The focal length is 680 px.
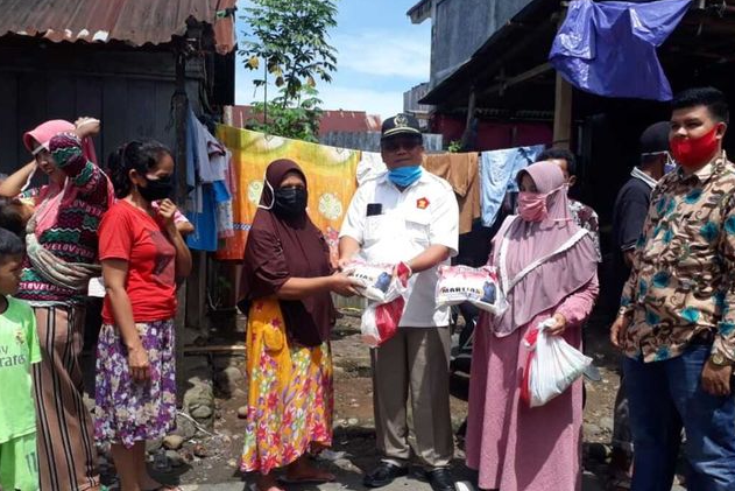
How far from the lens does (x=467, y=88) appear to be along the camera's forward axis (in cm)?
1007

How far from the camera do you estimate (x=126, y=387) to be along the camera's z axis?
10.9 ft

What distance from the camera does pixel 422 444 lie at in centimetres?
389

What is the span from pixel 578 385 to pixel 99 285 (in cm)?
259

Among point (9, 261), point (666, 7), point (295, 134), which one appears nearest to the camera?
point (9, 261)

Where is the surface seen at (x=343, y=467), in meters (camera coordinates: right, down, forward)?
(-0.15, 1.39, 4.23)

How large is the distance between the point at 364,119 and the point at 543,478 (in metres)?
20.6

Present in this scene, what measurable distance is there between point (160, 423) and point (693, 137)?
2866mm

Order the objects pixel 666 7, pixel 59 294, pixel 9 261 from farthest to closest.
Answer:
1. pixel 666 7
2. pixel 59 294
3. pixel 9 261

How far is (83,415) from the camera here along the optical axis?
142 inches

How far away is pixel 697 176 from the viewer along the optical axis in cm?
303

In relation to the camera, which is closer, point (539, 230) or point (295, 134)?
point (539, 230)

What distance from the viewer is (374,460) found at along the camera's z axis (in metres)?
4.39

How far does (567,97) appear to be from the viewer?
722cm

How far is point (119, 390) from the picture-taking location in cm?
331

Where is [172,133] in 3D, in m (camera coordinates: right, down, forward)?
(-1.72, -0.99, 6.02)

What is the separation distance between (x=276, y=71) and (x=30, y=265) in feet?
29.8

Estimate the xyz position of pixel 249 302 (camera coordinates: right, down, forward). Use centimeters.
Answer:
(-65, 31, 371)

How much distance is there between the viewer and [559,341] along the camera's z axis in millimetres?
3484

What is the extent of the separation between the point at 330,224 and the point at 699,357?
516 cm

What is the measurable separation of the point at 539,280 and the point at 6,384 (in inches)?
101

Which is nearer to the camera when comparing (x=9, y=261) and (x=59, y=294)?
(x=9, y=261)

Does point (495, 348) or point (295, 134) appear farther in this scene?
point (295, 134)
